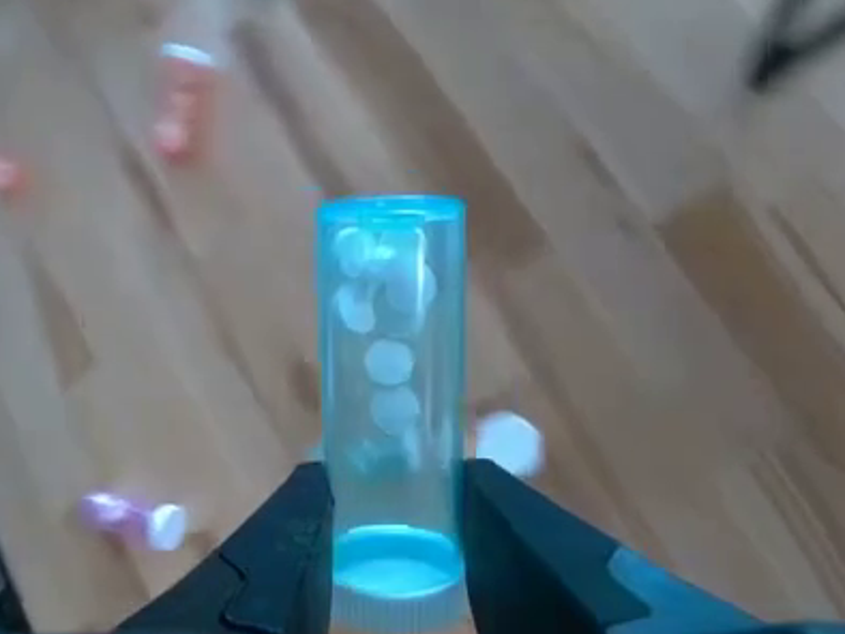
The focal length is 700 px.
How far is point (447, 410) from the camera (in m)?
0.101
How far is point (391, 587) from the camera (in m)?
0.100
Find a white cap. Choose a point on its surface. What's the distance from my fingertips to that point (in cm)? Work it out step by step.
Where the fingertips would meet: at (403, 490), depth ≈ 10.9 cm
White cap: at (505, 433), depth ≈ 30.2 cm
Forward = object depth − fingertip depth = 30.2 − 10.9 = 19.3 cm
Right of the fingertips ≈ 6.3 cm
Down from the fingertips ≈ 0.8 cm
Distance = √(forward² + right² + down²) = √(19.3² + 6.3² + 0.8²) = 20.3 cm
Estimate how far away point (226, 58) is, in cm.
43.9
